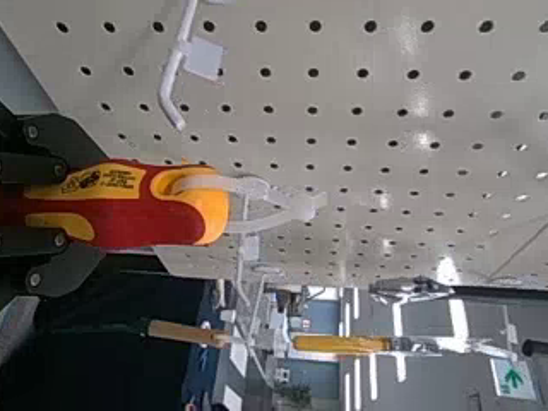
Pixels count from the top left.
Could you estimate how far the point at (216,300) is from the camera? Approximately 1846 mm.
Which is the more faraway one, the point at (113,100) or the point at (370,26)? The farther one is the point at (113,100).
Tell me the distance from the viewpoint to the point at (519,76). The point at (519,76) sits about 210 mm away.
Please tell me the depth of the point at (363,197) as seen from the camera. Roughly 320 mm.
